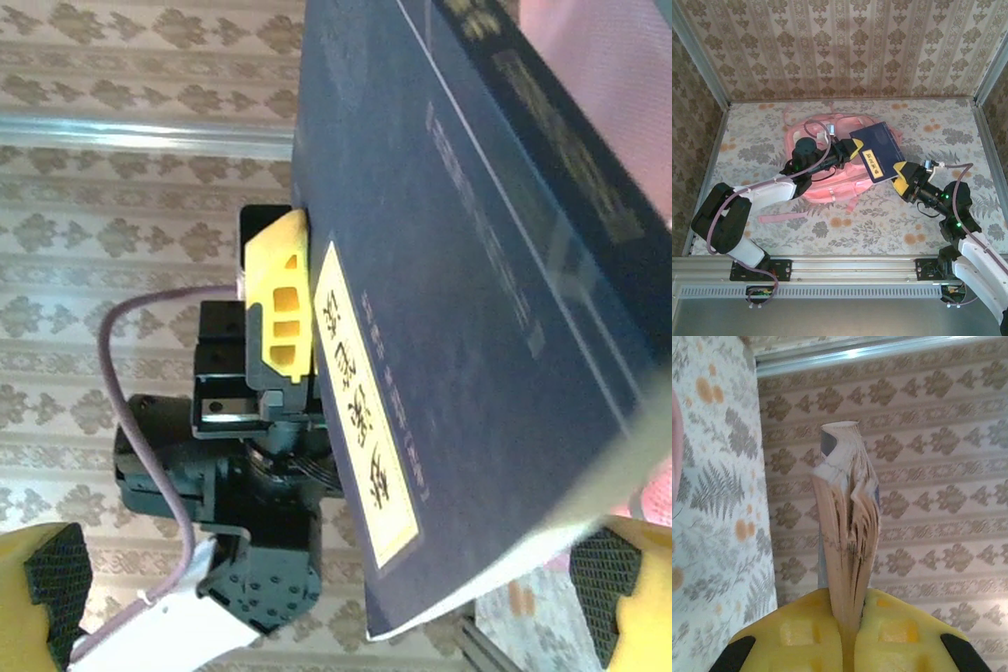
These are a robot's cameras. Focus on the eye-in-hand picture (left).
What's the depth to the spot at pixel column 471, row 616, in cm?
75.4 cm
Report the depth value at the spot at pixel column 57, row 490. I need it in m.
0.790 m
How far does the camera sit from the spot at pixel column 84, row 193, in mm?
894 mm
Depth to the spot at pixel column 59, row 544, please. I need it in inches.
3.3 in
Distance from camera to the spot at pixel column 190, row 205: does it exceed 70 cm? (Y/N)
Y
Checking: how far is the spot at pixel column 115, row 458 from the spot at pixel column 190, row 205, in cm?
67.5 cm
